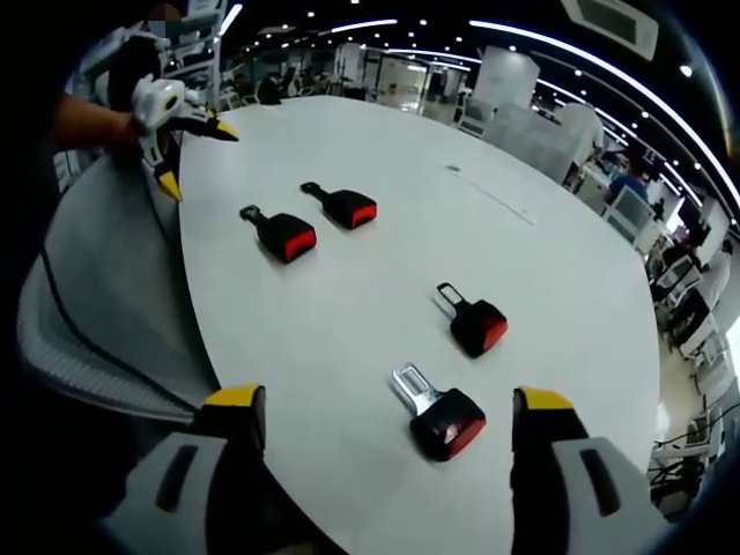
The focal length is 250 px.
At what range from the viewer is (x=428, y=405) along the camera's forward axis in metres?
0.181

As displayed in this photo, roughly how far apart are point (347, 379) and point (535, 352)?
0.686 feet

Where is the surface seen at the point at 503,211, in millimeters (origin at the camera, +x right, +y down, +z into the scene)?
(261, -150, 443)

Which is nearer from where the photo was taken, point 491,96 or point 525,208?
point 525,208

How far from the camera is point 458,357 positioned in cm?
21.7

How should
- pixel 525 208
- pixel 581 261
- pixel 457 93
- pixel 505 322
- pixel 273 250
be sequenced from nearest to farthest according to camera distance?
1. pixel 505 322
2. pixel 273 250
3. pixel 581 261
4. pixel 525 208
5. pixel 457 93

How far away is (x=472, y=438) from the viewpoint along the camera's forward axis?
14.9cm

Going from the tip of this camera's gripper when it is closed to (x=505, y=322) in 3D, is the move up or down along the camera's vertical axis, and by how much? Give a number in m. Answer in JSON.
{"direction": "up", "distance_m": 0.023}

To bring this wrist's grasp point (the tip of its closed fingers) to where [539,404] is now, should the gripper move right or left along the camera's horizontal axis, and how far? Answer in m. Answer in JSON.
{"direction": "right", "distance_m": 0.059}

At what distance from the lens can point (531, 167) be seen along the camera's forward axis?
0.831 m

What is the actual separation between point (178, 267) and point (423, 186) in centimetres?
44.3

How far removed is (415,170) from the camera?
1.650 ft

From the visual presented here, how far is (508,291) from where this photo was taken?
285mm

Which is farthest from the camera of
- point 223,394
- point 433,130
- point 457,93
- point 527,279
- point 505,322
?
point 457,93

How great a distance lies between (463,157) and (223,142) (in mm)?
764

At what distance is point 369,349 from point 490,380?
12.1cm

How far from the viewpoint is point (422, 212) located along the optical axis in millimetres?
379

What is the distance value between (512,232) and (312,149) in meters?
0.492

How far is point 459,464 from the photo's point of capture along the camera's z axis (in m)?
0.150

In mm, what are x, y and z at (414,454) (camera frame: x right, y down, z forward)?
(29, 133, 154)

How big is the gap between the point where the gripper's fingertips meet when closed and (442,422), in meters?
0.063

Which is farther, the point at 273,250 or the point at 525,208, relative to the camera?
the point at 525,208

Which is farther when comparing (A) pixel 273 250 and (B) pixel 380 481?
(A) pixel 273 250

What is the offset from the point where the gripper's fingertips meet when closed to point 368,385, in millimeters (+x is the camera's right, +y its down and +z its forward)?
(-11, 23, 65)

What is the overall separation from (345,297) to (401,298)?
59 mm

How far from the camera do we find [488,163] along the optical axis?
670 millimetres

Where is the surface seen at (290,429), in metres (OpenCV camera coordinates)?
(-0.066, 0.113, 0.156)
